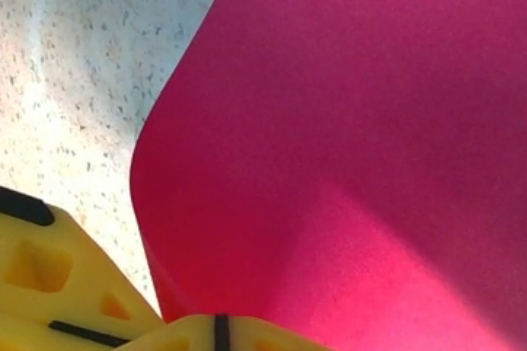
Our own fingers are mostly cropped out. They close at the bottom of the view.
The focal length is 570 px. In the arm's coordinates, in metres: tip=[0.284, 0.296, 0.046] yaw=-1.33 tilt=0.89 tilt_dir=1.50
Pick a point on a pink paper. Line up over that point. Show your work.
Pink paper: at (406, 158)
Where the gripper would land: (365, 276)
Error right in the picture ≈ 0.009 m
Error up in the picture ≈ 0.027 m
Picture right, in the arm's axes = (cos(yaw), sin(yaw)) = (cos(-1.33), sin(-1.33)) = (0.238, -0.971)
Picture up, in the arm's axes = (-sin(yaw), cos(yaw)) = (0.971, 0.238)
Move = error right × picture right + error up × picture up = 0.009 × (0.238, -0.971) + 0.027 × (0.971, 0.238) = (0.028, -0.002) m
Goal = tip + move = (0.284, 0.296) + (0.028, -0.002) = (0.312, 0.294) m
Length of the move = √(0.028² + (-0.002)²) = 0.028 m
Lined up to begin with (within 0.02 m)? 0.028 ≥ 0.02, so no
